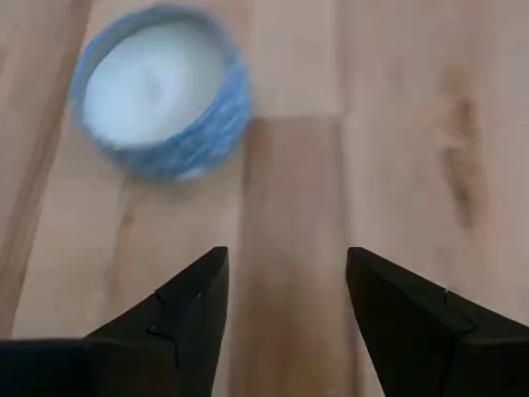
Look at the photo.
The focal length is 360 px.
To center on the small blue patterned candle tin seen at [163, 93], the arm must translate left.
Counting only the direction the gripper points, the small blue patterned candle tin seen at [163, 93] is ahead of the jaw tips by 3.5 cm.
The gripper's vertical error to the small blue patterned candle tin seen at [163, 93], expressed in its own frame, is 4.6 cm up.
